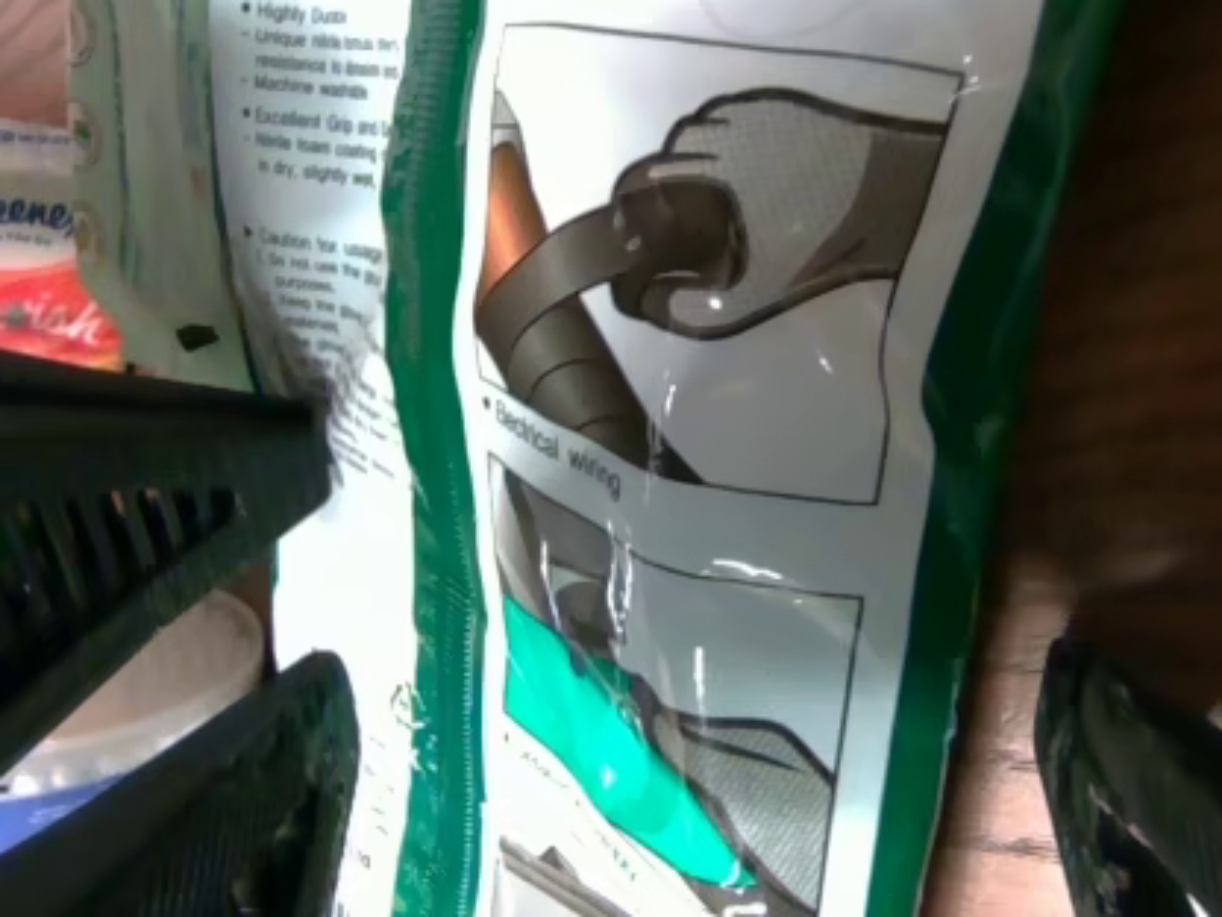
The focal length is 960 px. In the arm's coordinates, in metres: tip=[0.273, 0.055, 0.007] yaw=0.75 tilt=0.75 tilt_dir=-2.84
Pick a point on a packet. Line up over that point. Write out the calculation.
Packet: pixel (753, 60)
Spot straight below the gripper: (723, 713)
Gap right in the picture ≈ 0.005 m
Gap up in the picture ≈ 0.065 m
Picture right, in the arm's axes = (cos(yaw), sin(yaw)) = (cos(0.75), sin(0.75)) = (0.732, 0.682)
Picture up, in the arm's axes = (-sin(yaw), cos(yaw)) = (-0.682, 0.732)
Move = gap right × picture right + gap up × picture up = 0.005 × (0.732, 0.682) + 0.065 × (-0.682, 0.732) = (-0.041, 0.051) m
New position = tip + move = (0.273, 0.055) + (-0.041, 0.051) = (0.232, 0.106) m
Distance to move = √((-0.041)² + 0.051²) = 0.065 m
Already lined up (within 0.02 m)? 0.065 ≥ 0.02, so no
